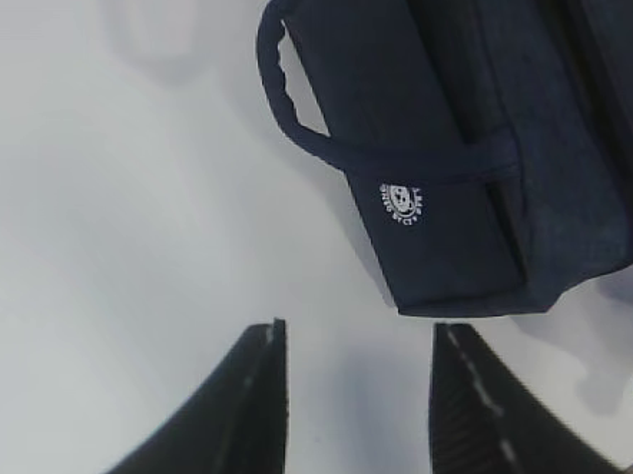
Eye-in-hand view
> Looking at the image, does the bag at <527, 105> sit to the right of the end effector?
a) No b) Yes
b)
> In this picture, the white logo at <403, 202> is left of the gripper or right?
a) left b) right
b)
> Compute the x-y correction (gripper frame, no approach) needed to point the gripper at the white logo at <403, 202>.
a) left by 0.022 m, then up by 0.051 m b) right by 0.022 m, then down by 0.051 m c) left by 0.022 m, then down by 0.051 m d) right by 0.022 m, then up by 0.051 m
b)
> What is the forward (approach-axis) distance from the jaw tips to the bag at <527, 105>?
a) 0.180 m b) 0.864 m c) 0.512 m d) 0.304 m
a)
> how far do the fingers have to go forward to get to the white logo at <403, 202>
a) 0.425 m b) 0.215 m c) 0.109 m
b)
